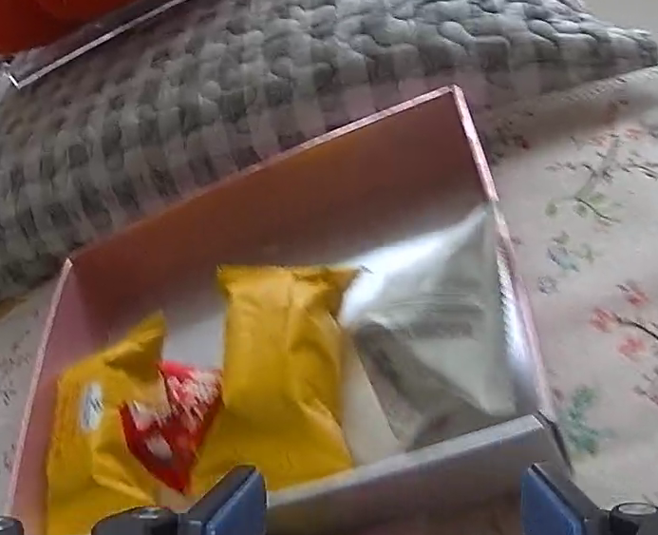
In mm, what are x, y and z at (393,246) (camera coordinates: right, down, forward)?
(32, -11, 353)

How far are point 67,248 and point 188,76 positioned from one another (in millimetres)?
151

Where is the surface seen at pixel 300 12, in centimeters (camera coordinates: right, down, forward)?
(-2.0, -15.9, 42.3)

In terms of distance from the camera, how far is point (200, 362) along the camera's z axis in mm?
365

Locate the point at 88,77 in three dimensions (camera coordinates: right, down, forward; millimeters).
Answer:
(-188, -148, 515)

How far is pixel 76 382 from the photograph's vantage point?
32.9cm

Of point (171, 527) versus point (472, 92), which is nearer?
point (171, 527)

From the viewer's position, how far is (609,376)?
0.257 m

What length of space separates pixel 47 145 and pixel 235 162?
15.7cm

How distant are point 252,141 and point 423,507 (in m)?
0.247

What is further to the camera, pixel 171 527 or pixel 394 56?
pixel 394 56

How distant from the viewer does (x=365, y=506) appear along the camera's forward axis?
0.774ft

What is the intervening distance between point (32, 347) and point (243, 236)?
174 millimetres

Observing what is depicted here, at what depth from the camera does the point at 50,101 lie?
20.50 inches

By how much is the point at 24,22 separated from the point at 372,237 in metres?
0.355

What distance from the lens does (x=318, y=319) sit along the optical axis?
0.985 ft

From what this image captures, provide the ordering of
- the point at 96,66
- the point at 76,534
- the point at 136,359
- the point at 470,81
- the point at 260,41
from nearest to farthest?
the point at 76,534 < the point at 136,359 < the point at 470,81 < the point at 260,41 < the point at 96,66

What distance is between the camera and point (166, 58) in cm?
46.2

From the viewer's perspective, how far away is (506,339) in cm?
23.8

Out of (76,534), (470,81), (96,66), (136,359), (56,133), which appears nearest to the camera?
(76,534)

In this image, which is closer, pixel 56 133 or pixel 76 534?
pixel 76 534

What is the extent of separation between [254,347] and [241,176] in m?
0.123

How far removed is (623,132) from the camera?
0.339m
